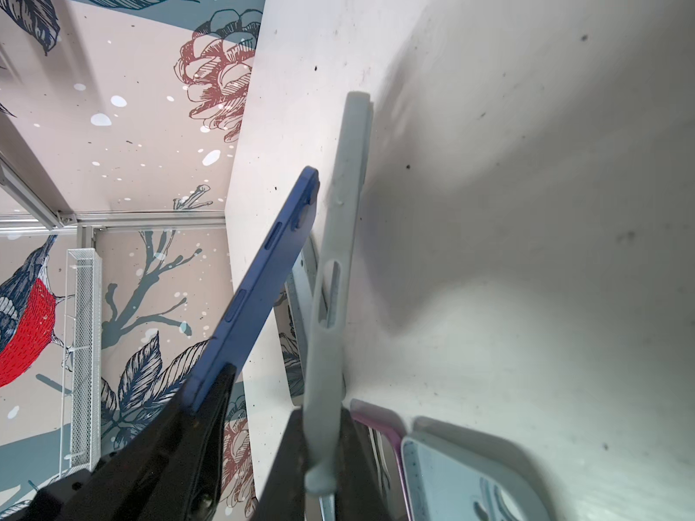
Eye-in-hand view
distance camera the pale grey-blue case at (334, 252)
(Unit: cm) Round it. It's 10 cm away.
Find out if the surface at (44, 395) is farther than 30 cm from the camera Yep.
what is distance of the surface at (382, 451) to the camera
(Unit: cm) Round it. Somewhere near 20 cm.
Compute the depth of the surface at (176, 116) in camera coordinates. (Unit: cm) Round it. 51 cm.
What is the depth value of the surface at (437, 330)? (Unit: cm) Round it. The camera is 15 cm from the surface at (437, 330).
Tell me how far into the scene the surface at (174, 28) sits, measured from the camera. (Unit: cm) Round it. About 37 cm from the camera.
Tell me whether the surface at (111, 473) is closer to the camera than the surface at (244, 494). Yep.
